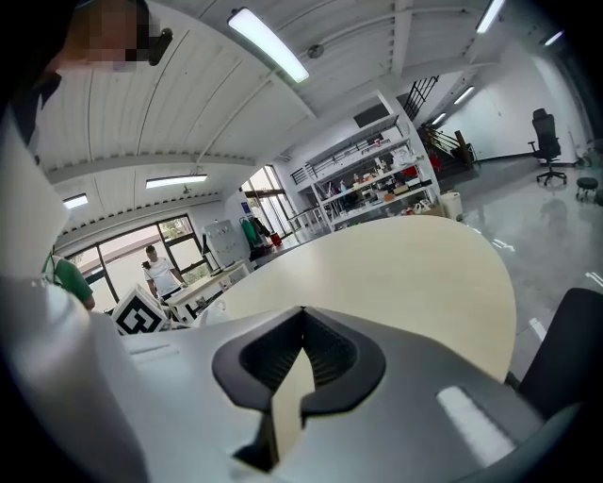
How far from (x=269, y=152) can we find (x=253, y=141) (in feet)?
1.587

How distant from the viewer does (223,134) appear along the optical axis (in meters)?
1.838

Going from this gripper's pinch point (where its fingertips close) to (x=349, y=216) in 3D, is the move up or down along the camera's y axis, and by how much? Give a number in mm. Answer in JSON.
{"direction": "up", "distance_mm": 394}

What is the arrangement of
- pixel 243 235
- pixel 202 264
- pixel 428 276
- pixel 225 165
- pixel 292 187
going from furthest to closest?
pixel 292 187
pixel 243 235
pixel 202 264
pixel 225 165
pixel 428 276

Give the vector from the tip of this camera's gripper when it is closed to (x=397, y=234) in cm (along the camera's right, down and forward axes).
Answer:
(32.5, -6.1, 35.8)

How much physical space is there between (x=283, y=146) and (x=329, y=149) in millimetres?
1187

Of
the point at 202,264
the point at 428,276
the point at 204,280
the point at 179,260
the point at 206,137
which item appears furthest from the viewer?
the point at 202,264

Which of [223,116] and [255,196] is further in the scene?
[255,196]

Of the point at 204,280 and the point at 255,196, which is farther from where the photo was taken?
the point at 255,196

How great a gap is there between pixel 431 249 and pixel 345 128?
6627 mm

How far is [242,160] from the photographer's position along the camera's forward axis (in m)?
2.800

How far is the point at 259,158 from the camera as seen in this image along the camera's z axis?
3030mm

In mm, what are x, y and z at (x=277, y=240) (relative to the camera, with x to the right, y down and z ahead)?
(-1084, 117, 4843)

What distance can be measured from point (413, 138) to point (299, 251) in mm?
2575

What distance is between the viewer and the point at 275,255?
377.0cm

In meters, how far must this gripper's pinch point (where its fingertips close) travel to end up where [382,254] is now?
0.372

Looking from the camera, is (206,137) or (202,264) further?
(202,264)

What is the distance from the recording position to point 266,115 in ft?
6.207

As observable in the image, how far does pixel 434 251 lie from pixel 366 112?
7.494 m

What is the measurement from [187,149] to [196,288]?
7.031 ft

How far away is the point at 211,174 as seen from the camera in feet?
8.761

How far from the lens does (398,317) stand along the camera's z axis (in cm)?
19.9

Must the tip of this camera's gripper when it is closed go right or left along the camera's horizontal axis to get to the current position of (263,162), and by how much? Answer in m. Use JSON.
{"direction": "left", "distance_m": 1.067}

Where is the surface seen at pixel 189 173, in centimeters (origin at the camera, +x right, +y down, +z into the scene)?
(-233.9, -125.0, 217.6)

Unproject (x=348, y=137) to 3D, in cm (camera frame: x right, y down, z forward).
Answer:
(61.6, -156.1, 192.7)

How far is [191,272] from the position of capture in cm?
301.8

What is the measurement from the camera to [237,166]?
2754 millimetres
